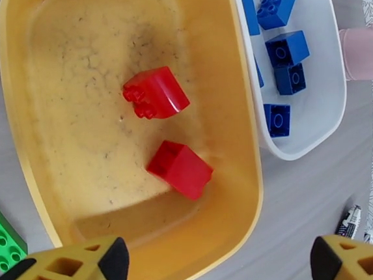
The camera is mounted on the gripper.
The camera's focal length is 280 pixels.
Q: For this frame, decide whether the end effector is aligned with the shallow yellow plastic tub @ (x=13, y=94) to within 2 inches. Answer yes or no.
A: No.
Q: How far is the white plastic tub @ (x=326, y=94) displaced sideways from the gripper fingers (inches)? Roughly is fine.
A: 6 inches right.
